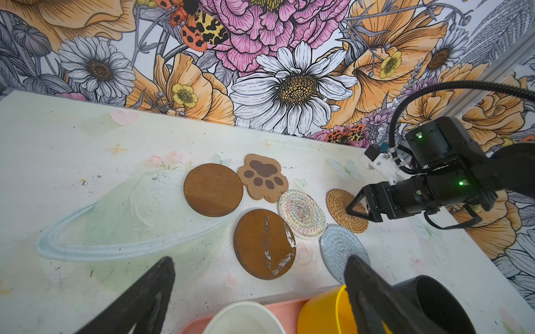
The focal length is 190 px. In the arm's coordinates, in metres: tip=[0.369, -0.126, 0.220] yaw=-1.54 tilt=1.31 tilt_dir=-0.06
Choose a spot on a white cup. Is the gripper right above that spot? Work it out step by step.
White cup: pixel (243, 318)
Spot straight below the gripper: (221, 315)
Gap right in the image ≈ 0.025 m
Gap up in the image ≈ 0.003 m
Image right, in the arm's axes = (cos(yaw), sin(yaw)) = (cos(-1.54), sin(-1.54)) = (0.031, -1.000)
Image up, in the arm's axes = (-sin(yaw), cos(yaw)) = (1.000, 0.031)
Move = gap right × image right + gap up × image up = 0.025 × (0.031, -1.000) + 0.003 × (1.000, 0.031) = (0.004, -0.025) m
Goal = tip + move = (0.369, -0.126) + (0.004, -0.025) = (0.373, -0.151) m
Length of the move = √(0.004² + (-0.025)²) = 0.025 m
Lined up (within 0.02 m)? 0.025 ≥ 0.02, so no
